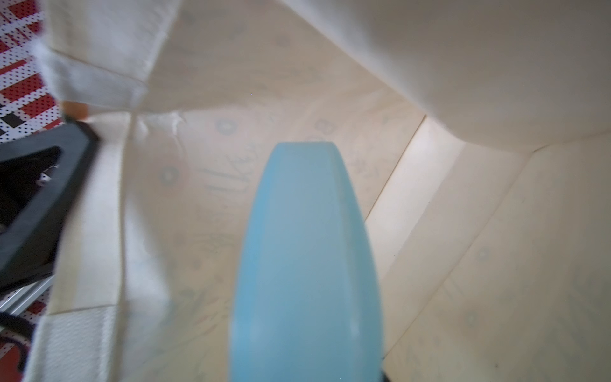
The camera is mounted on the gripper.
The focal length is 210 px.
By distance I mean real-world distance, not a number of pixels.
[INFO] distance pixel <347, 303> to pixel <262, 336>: 1.0 inches.
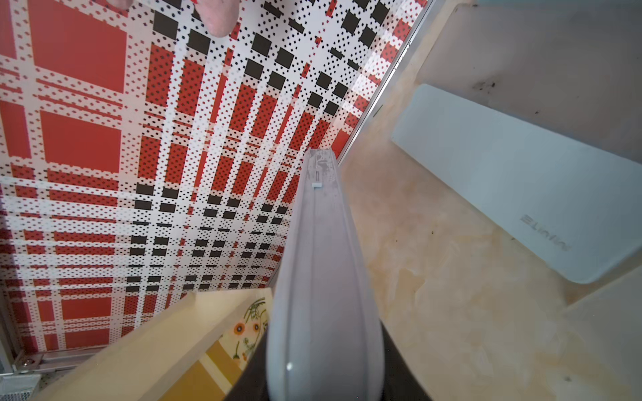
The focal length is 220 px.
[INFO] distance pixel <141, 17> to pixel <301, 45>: 7.3 inches.
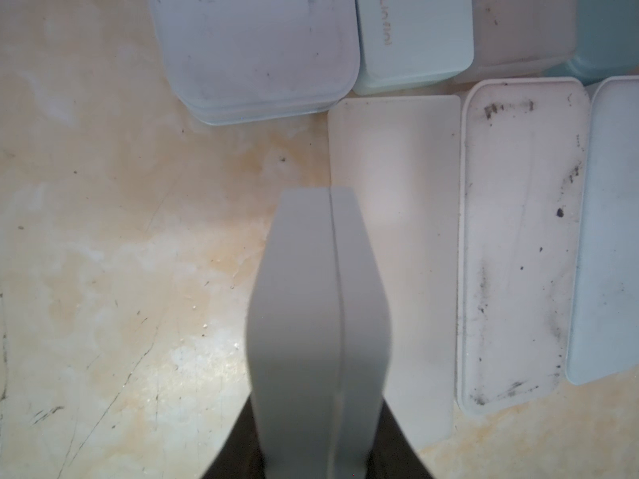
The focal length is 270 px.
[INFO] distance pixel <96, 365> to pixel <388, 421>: 6.4 inches.
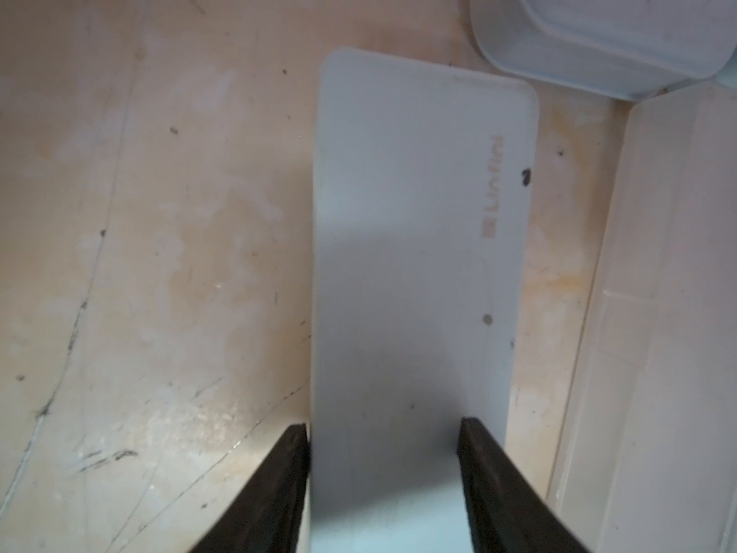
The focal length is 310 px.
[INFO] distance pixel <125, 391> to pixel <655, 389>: 7.3 inches.
